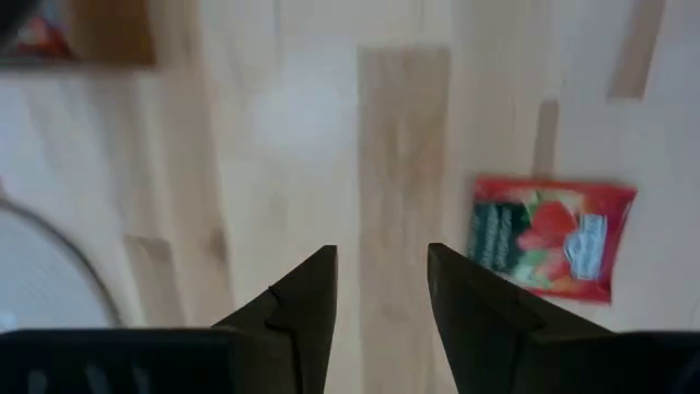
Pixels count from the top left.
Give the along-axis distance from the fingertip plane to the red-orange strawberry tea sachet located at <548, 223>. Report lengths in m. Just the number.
0.072

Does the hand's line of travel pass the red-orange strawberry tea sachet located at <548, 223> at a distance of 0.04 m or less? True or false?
False

